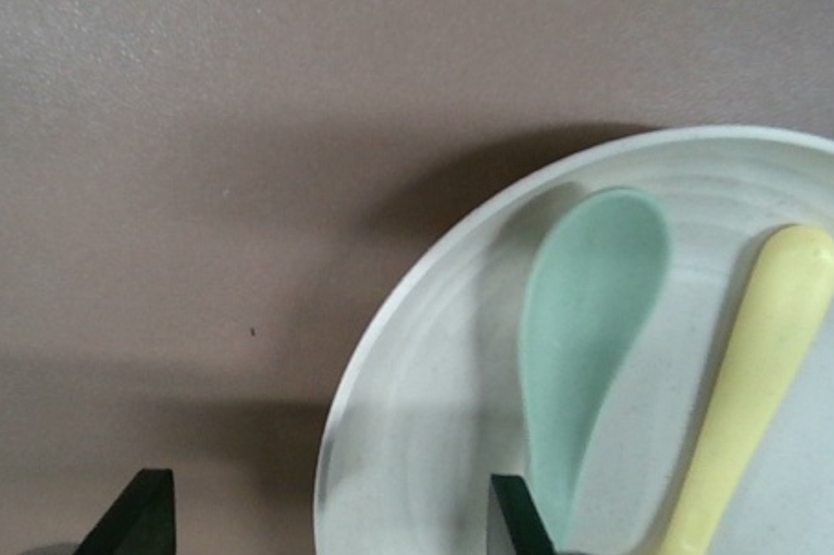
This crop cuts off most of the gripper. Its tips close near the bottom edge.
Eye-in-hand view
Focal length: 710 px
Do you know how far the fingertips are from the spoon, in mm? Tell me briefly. 87 mm away.
